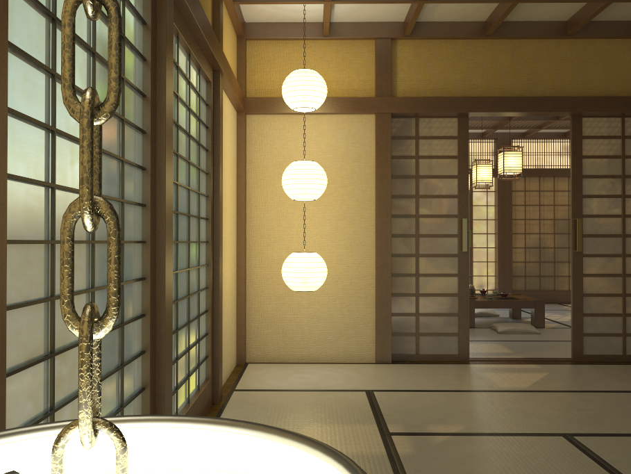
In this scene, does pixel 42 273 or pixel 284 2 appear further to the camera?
pixel 284 2

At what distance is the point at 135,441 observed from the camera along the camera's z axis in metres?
0.30

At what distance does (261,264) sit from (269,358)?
2.77ft

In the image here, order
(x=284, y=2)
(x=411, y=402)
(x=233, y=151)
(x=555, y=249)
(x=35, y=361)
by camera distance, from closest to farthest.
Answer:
(x=35, y=361) → (x=411, y=402) → (x=284, y=2) → (x=233, y=151) → (x=555, y=249)

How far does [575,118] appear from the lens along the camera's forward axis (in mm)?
5674

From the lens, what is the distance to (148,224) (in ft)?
8.26

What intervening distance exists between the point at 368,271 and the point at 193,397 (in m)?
2.40

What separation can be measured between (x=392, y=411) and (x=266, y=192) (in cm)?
241

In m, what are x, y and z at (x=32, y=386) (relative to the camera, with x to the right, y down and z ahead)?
(-0.71, 0.37, 1.53)

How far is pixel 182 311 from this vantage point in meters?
3.29

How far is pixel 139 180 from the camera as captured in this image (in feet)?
8.10

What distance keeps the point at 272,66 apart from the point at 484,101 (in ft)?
6.31

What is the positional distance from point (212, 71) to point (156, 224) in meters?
1.81

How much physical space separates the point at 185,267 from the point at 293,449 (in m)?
3.17

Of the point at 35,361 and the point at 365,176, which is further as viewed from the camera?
the point at 365,176

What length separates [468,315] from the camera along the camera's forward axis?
223 inches

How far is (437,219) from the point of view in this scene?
5.67 m

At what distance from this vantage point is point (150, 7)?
253cm

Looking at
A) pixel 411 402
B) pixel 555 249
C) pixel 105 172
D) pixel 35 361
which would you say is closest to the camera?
pixel 35 361

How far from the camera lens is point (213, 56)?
3.81 meters

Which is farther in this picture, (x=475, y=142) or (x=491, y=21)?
(x=475, y=142)

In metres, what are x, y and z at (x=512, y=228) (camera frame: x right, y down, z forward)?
(3.47, -0.15, 10.90)

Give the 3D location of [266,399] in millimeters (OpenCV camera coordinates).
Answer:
(-336, 1105, 4196)
